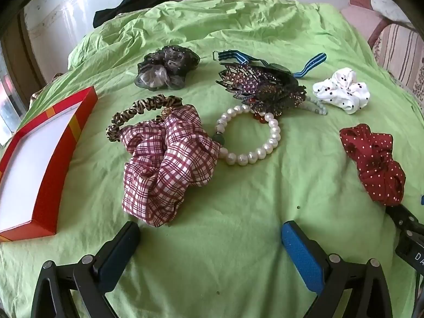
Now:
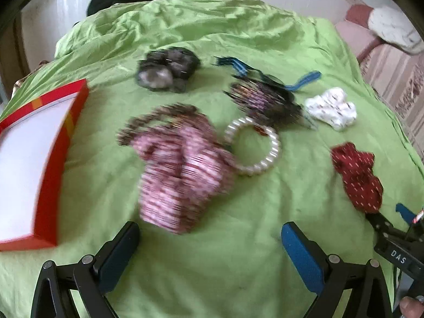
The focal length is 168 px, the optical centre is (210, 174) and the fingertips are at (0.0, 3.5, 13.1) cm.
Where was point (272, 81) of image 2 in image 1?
[276, 69]
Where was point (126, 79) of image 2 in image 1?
[131, 82]
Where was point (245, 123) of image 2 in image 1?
[239, 111]
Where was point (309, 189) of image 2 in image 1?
[314, 181]
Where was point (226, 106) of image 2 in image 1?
[222, 96]
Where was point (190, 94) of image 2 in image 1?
[188, 90]
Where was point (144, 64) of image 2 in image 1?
[143, 66]
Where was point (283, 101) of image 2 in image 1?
[280, 84]
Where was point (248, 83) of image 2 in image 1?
[240, 69]
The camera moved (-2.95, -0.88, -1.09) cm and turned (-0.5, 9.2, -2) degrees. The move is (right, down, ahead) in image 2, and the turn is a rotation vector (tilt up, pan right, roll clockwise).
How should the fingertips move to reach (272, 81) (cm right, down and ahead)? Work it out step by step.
Same point in image 1: (276, 69)
Lens distortion: too large to triangulate
Depth by eye ≈ 25.4 cm
Right of the camera ≈ 11.1 cm
Down from the camera ≈ -16.8 cm
Offset = (right, down, depth) − fingertips = (11.1, -16.8, 25.4) − (0.0, 3.5, 13.1) = (11.1, -20.3, 12.3) cm
Would closing now pinch that exact spot? no
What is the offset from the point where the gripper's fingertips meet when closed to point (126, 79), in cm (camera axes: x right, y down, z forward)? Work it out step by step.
Same point in image 1: (131, 82)
Lens distortion: large, but it mostly cancels out here
Without the rotation = (131, 82) rotated by (0.5, -9.2, 2) degrees = (98, 68)
Disparity in x = 98 − 126 = -28 px
Pixels from centre = 98 − 210 = -112 px
Depth = (focal length × move right − pixels from centre × move ahead) ÷ disparity = (168 × (-2.95) − (-112) × (-1.09)) ÷ (-28) = (-495.6 − 122.08) ÷ (-28) = -617.68 ÷ (-28) = 22.1 cm
Right of the camera ≈ -14.2 cm
Down from the camera ≈ -15.9 cm
Offset = (right, down, depth) − fingertips = (-14.2, -15.9, 22.1) − (0.0, 3.5, 13.1) = (-14.2, -19.4, 9.0) cm
Would closing now pinch that exact spot? no
